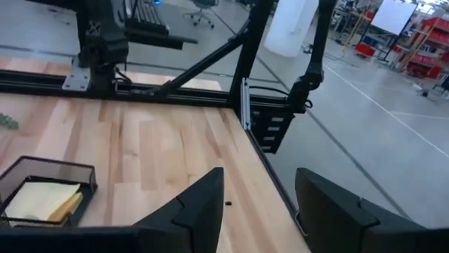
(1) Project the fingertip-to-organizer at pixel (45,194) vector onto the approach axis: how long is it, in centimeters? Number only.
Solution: 21.3
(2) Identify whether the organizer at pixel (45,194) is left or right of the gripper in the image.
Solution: left
